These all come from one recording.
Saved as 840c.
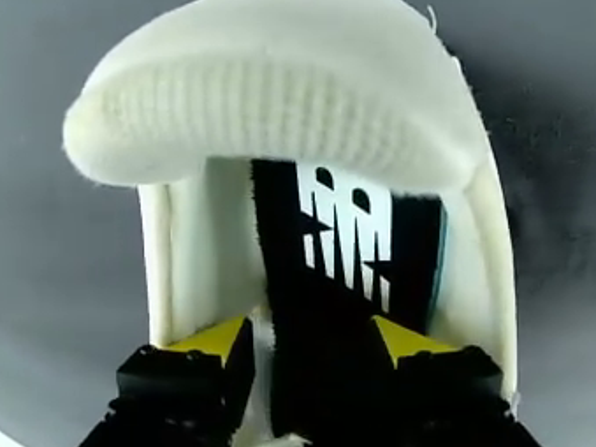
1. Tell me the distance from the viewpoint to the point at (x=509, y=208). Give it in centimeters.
14.7 centimeters
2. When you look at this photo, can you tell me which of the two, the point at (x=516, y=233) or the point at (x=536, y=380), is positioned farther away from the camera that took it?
the point at (x=536, y=380)
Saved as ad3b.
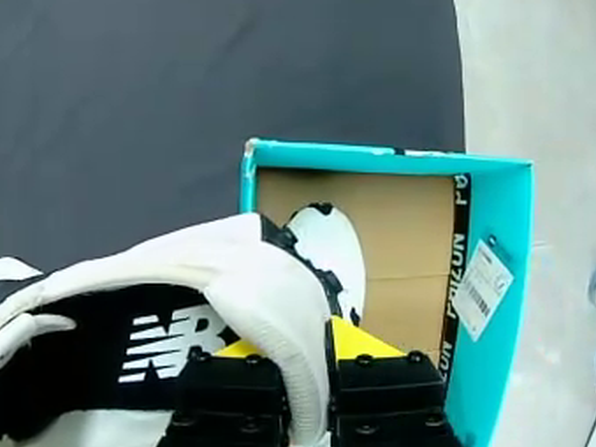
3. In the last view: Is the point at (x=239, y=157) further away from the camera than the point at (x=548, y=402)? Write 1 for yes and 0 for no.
0
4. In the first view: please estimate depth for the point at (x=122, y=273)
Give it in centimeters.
17.8 centimeters
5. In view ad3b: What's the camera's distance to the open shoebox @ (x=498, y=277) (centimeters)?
37.0 centimeters
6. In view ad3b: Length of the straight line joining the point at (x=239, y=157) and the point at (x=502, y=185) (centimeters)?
30.5 centimeters
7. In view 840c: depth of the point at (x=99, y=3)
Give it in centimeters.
13.0 centimeters
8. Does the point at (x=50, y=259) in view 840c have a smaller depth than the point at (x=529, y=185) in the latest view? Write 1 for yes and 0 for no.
1
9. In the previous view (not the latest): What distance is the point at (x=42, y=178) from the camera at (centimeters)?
16.5 centimeters
